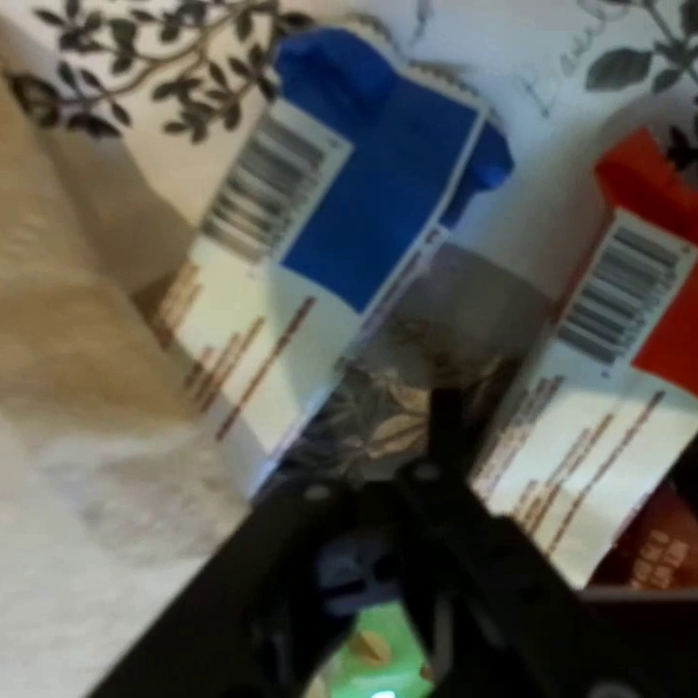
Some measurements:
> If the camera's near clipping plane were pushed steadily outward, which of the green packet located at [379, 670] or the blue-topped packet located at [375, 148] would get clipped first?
The blue-topped packet
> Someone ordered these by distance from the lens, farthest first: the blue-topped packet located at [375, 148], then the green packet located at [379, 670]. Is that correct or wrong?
Wrong
